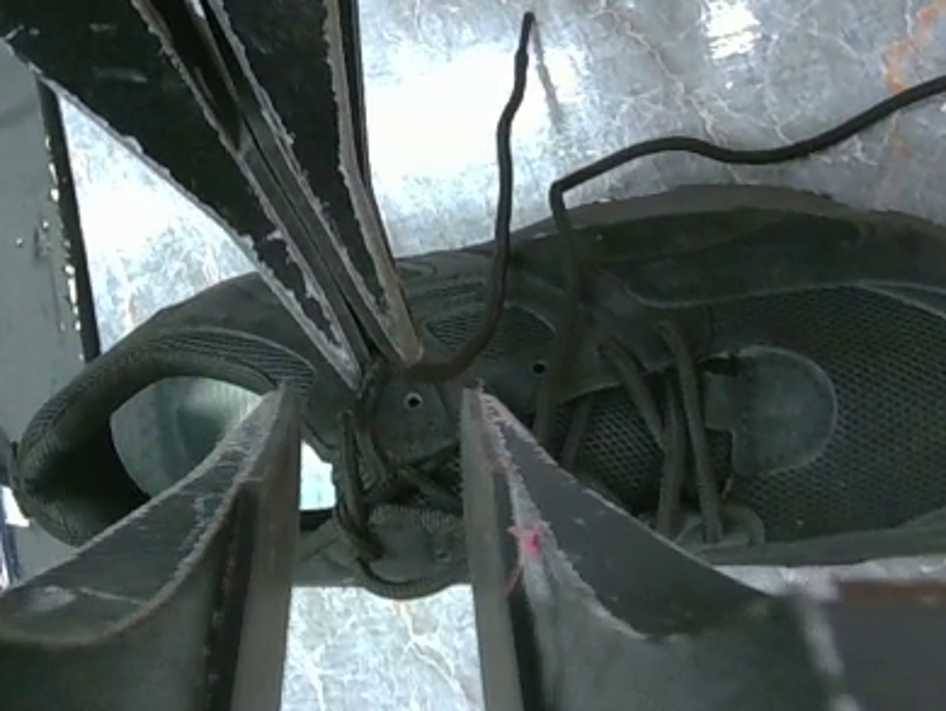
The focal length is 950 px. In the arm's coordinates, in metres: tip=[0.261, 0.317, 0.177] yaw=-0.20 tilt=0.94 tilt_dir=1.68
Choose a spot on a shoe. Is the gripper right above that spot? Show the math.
Shoe: at (794, 377)
Spot straight below the gripper: (515, 380)
Gap right in the image: about 0.060 m
Gap up in the image: about 0.001 m
Image right, in the arm's axes = (cos(yaw), sin(yaw)) = (cos(-0.20), sin(-0.20)) = (0.980, -0.199)
Image up, in the arm's axes = (-sin(yaw), cos(yaw)) = (0.199, 0.980)
Move = gap right * image right + gap up * image up = 0.060 * (0.980, -0.199) + 0.001 * (0.199, 0.980) = (0.059, -0.011) m
Target = tip + move = (0.261, 0.317) + (0.059, -0.011) = (0.320, 0.306) m
Length of the move = sqrt(0.059^2 + (-0.011)^2) = 0.060 m
Lined up (within 0.02 m)? 0.060 >= 0.02, so no
